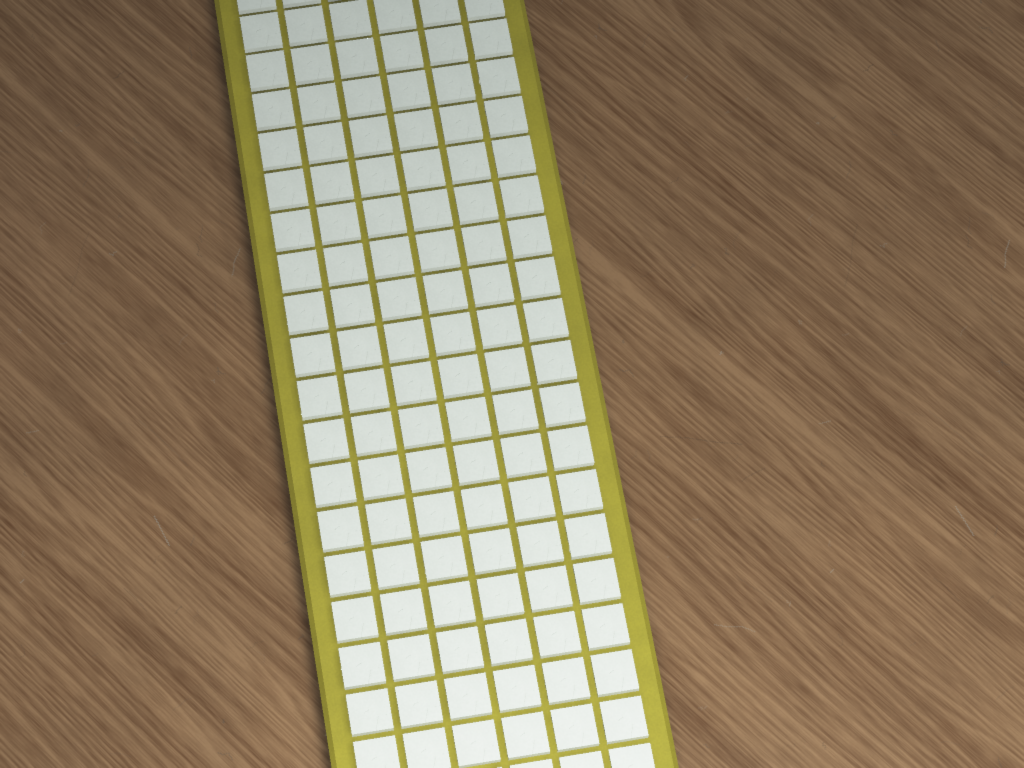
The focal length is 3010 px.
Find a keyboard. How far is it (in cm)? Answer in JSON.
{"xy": [438, 391], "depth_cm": 120.3}
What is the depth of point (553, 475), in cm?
118.9
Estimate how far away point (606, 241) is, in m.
1.247
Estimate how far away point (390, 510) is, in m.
1.179
